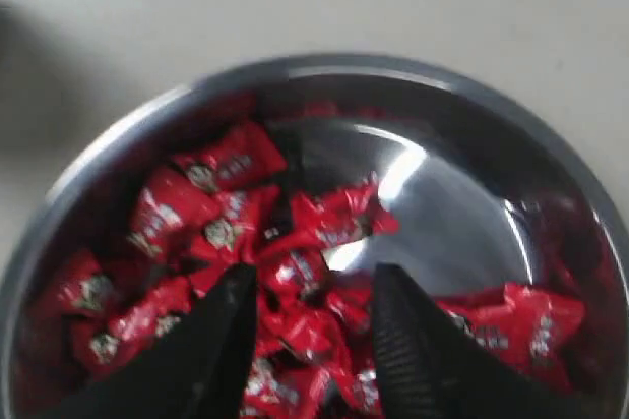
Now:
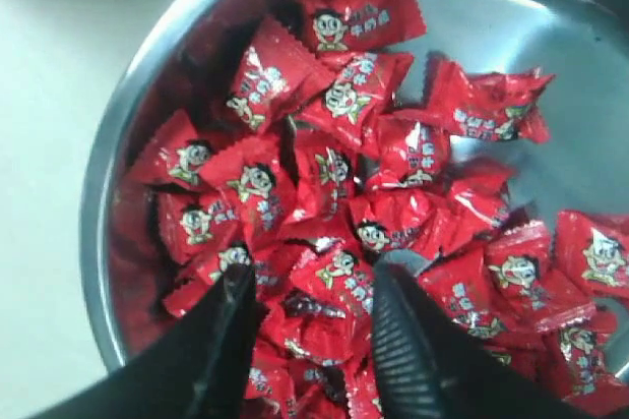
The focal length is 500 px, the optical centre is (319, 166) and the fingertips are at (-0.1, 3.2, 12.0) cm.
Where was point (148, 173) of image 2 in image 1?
[53, 305]
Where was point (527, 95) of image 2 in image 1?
[365, 203]
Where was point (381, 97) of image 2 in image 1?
[253, 227]
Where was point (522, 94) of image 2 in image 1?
[361, 204]
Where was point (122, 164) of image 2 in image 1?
[31, 293]
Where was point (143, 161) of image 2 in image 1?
[48, 294]
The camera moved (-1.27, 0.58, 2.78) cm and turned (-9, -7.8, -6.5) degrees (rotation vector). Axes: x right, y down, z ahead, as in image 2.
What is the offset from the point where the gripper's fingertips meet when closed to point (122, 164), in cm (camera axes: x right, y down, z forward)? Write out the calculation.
Same point in image 1: (31, 293)
Lens distortion: small
Without the rotation = (31, 293) rotated by (9, 7.8, 6.5) degrees = (113, 180)
Disparity in y = 180 − 164 = 16 px
Pixels from centre = 180 − 166 = 14 px
Depth = (focal length × move down − pixels from centre × move ahead) ÷ disparity = (500 × 0.58 − 14 × 2.78) ÷ 16 = (290 − 38.92) ÷ 16 = 251.08 ÷ 16 = 15.7 cm
Right of the camera = (x − centre x) × depth ÷ focal length = (122 − 319) × 15.7 ÷ 500 = -6.2 cm
Down from the camera = (y − centre y) × depth ÷ focal length = (164 − 166) × 15.7 ÷ 500 = -0.1 cm
From the fingertips = (right, down, depth) − fingertips = (-6.2, -0.1, 15.7) − (-0.1, 3.2, 12.0) = (-6.1, -3.3, 3.7) cm
Between the fingers? no
